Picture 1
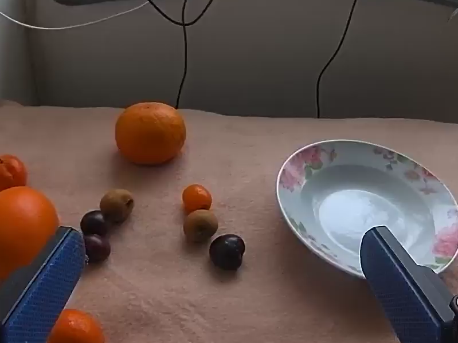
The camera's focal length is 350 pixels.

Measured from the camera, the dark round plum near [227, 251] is 25 cm away.
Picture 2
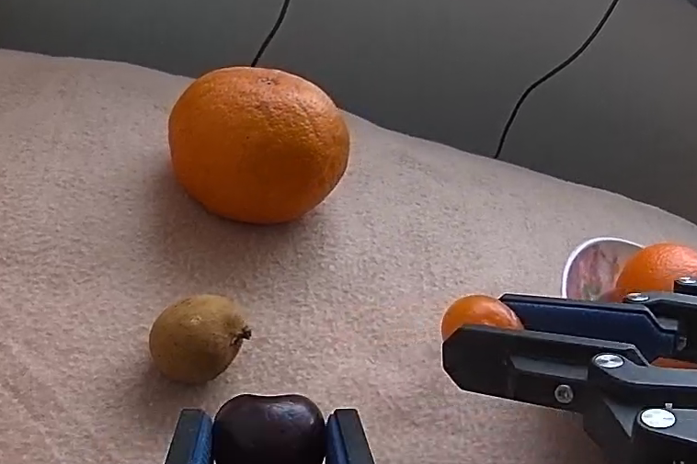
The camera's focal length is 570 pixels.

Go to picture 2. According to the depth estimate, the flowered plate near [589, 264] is 24 cm from the camera.
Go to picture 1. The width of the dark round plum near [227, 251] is 3 cm.
